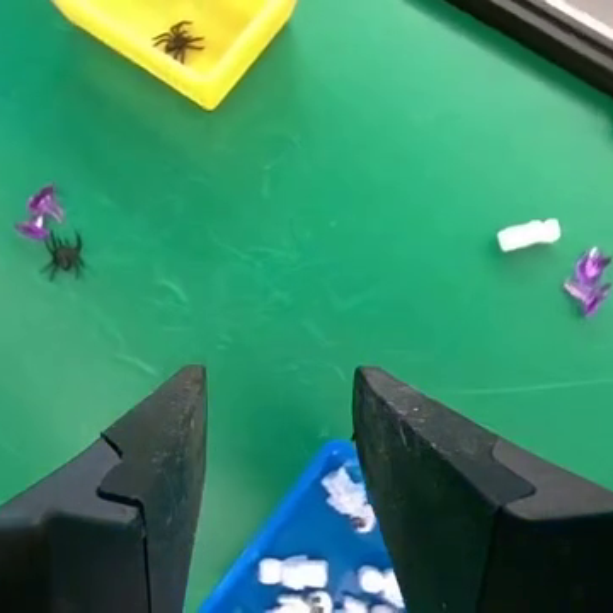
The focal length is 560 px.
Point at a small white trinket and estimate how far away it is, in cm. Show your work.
Location: (537, 232)
Opposite edges: (497, 240), (559, 228)
Span in the image = sqrt((559 - 497)^2 + (240 - 228)^2) = 63 px
Physical span: about 3.6 cm
Depth = focal length * physical span / span in the image = 560 * 3.6 / 63 = 32.0 cm
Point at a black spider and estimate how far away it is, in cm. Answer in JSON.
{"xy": [177, 41], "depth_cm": 36.2}
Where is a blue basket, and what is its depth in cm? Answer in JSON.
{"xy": [309, 530], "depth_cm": 29.6}
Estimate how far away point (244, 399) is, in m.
0.32
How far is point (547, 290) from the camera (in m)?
0.32
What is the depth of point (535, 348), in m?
0.31
